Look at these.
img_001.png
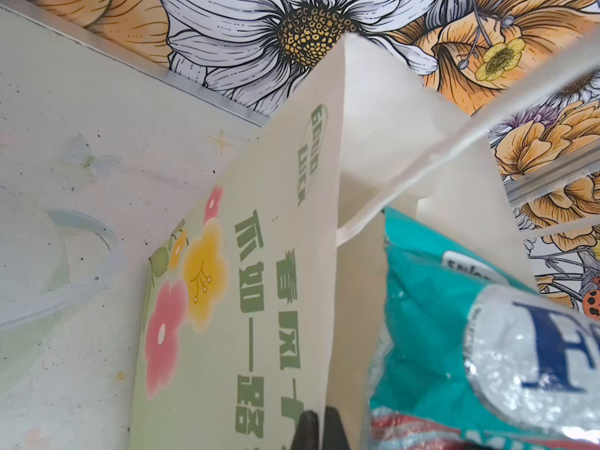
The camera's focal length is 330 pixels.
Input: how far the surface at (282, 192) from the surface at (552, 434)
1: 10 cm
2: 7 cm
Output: 1
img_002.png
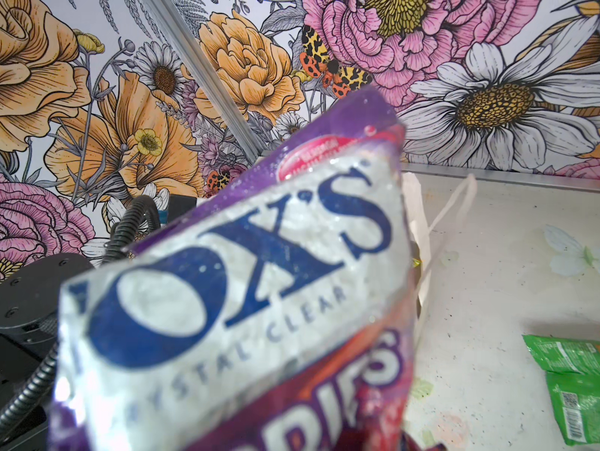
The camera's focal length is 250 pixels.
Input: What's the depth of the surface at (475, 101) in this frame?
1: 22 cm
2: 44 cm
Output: 2
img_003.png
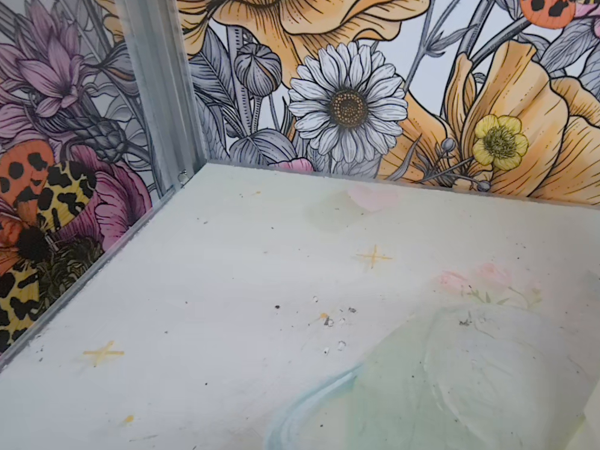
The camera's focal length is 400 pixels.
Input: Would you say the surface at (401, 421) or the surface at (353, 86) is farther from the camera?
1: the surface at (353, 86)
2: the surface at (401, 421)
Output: 1
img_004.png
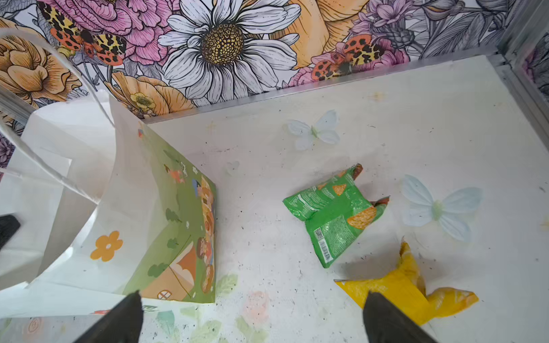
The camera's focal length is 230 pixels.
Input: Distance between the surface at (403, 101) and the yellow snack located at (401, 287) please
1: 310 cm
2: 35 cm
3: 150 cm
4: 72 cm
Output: 2
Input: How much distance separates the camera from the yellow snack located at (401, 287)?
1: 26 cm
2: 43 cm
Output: 1
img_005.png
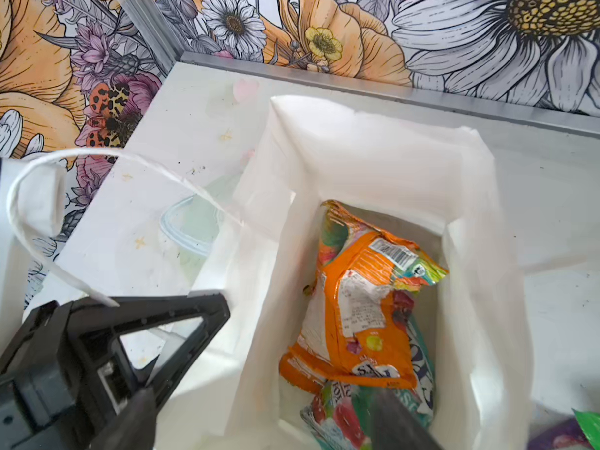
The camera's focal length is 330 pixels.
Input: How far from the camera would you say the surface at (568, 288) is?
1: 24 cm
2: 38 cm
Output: 2
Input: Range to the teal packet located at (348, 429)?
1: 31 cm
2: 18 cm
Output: 1
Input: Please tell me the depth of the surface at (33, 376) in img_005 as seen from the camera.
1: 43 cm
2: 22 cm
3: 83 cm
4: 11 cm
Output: 4
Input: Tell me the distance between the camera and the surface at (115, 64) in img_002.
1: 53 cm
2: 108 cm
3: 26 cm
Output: 1
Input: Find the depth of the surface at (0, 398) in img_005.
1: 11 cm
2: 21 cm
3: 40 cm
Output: 1
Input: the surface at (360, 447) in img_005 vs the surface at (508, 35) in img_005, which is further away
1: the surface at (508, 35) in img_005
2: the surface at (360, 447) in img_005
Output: 1
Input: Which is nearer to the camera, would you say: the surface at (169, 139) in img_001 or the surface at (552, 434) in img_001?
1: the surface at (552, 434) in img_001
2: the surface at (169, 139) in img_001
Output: 1
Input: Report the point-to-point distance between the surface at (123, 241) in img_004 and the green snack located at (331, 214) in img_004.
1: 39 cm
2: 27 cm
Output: 2
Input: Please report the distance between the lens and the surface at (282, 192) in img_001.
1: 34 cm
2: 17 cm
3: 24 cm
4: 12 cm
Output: 4
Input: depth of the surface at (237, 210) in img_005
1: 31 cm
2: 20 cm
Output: 2
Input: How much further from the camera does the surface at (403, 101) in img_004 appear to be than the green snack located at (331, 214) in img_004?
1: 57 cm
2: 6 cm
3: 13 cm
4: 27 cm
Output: 3
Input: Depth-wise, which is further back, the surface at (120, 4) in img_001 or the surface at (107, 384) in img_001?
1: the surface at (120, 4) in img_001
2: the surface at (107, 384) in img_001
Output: 1
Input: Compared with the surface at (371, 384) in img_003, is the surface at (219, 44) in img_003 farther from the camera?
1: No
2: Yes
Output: 2
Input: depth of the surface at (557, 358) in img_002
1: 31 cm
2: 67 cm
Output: 1
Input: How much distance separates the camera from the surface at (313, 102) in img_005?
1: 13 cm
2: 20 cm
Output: 2
